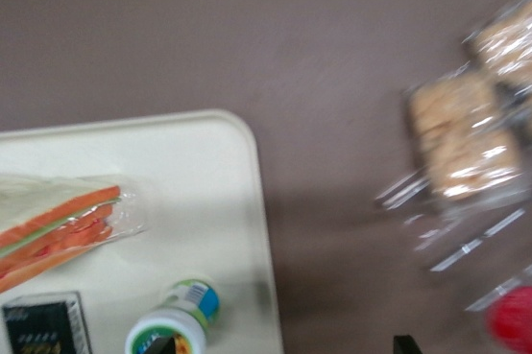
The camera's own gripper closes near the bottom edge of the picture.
the tray at (x=192, y=174) left/right of gripper = Left.
the tray at (x=192, y=174) depth (from camera) = 31.9 cm.
Vertical fingertip aim correction toward the tray at (x=192, y=174) (wrist cam) = Up.
